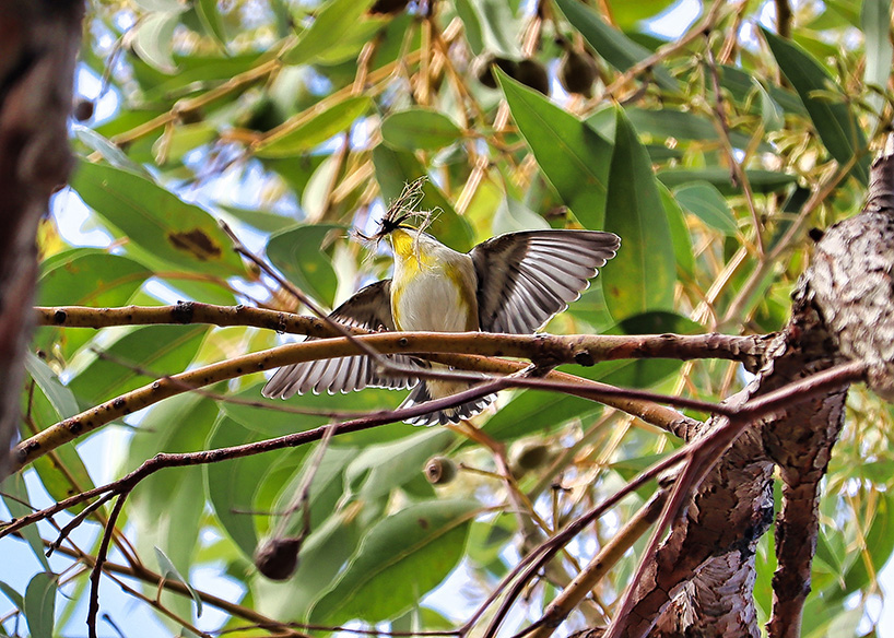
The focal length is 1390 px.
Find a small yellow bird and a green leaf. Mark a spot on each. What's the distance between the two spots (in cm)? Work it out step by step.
Small yellow bird: at (453, 305), depth ≈ 59.4 cm
Green leaf: at (171, 492), depth ≈ 60.3 cm
Offset in the image plane ≈ 14.7 cm
Depth offset = 60.3 − 59.4 = 0.9 cm
Total distance = √(offset in the image plane² + depth offset²) = √(14.7² + 0.9²) = 14.7 cm
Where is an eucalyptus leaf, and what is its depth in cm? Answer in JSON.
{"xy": [637, 232], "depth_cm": 50.0}
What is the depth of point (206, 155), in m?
0.78
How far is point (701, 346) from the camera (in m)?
0.36
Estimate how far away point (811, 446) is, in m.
0.35
